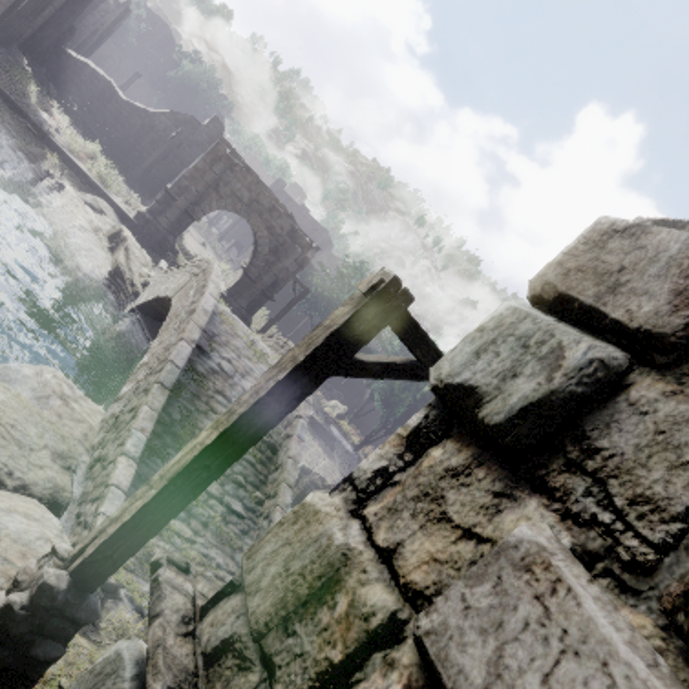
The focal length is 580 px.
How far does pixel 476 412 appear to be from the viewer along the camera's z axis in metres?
2.37

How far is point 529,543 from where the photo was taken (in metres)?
1.82

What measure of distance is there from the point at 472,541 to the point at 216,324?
1419 cm

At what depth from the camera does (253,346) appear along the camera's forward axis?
54.8 ft

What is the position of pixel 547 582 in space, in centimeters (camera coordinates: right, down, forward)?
(58, 69, 169)

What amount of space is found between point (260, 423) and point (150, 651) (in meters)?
2.31

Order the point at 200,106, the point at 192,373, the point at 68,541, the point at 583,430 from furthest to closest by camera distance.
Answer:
1. the point at 200,106
2. the point at 192,373
3. the point at 68,541
4. the point at 583,430

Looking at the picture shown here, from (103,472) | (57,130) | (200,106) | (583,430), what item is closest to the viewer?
(583,430)

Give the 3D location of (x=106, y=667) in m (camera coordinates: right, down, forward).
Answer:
(-1.15, 1.56, 2.76)

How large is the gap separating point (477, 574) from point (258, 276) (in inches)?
1182

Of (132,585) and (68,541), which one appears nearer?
(68,541)

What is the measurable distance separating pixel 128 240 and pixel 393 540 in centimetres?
2397

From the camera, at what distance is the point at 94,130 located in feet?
112

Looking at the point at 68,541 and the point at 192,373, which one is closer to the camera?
the point at 68,541

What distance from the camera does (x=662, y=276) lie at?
2278mm

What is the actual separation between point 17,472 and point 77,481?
1.96 meters

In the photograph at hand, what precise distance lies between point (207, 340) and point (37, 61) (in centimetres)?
2956

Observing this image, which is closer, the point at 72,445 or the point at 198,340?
the point at 72,445

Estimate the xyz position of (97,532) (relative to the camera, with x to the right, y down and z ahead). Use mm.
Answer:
(-2040, 1557, 4742)

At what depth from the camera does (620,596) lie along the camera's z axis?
160 centimetres

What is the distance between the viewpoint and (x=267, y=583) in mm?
2528

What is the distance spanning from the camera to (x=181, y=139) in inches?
1511

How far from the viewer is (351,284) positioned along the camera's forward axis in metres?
41.4
